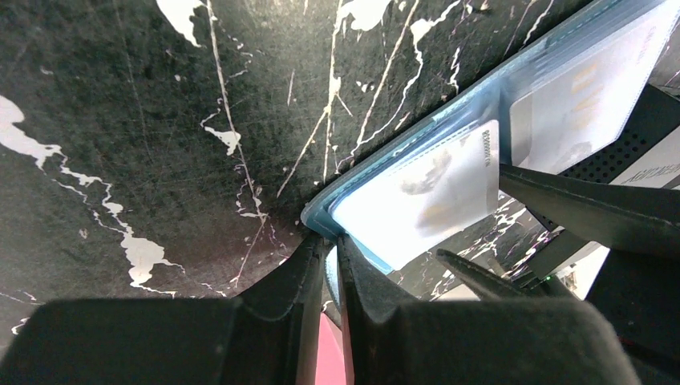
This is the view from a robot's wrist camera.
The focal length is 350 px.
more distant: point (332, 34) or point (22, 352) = point (332, 34)
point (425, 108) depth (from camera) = 12 centimeters
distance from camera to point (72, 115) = 7 centimeters
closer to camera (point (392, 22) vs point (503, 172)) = point (392, 22)
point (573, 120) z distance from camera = 14 centimeters
